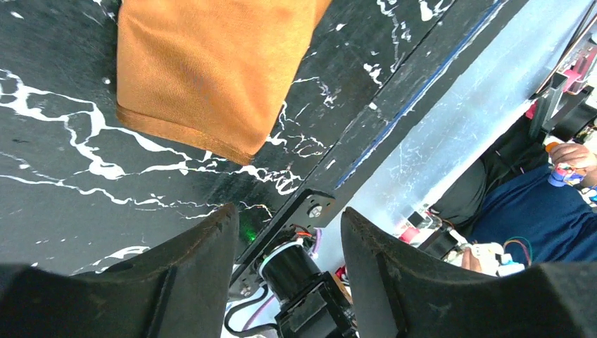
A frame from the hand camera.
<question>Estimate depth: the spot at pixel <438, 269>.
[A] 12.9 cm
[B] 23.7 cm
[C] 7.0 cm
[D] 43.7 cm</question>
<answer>[C] 7.0 cm</answer>
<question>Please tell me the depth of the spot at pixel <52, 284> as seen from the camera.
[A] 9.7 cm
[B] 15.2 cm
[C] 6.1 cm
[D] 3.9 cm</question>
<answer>[D] 3.9 cm</answer>
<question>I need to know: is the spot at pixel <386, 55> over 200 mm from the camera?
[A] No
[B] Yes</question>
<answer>[B] Yes</answer>
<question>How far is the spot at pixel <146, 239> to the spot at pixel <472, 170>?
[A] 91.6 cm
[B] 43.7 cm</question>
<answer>[A] 91.6 cm</answer>
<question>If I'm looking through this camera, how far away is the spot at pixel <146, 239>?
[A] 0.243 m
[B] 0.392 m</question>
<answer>[A] 0.243 m</answer>
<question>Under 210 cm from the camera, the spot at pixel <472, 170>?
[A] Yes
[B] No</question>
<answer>[A] Yes</answer>
